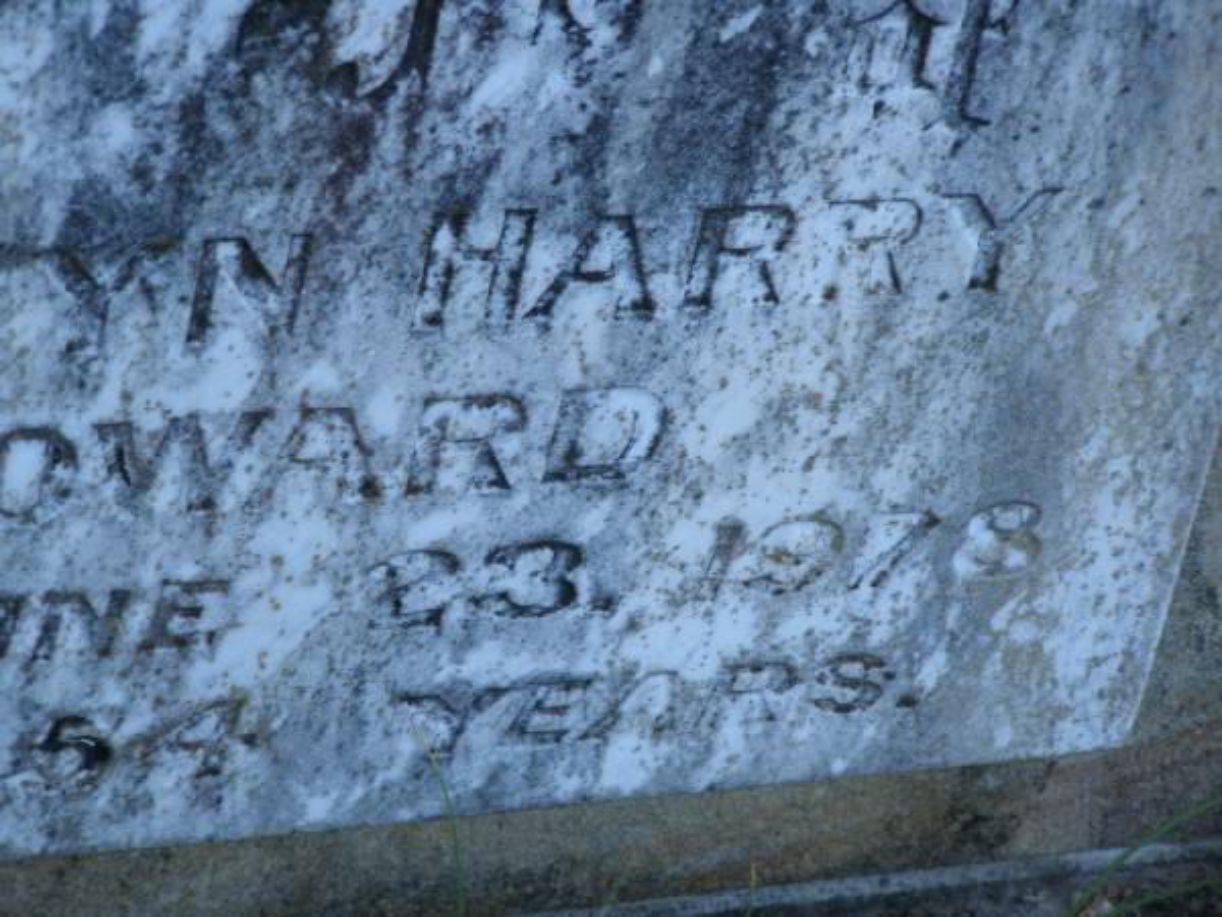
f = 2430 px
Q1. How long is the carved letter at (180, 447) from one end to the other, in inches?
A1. Roughly 1.3 in.

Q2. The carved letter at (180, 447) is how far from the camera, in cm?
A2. Roughly 55.9 cm.

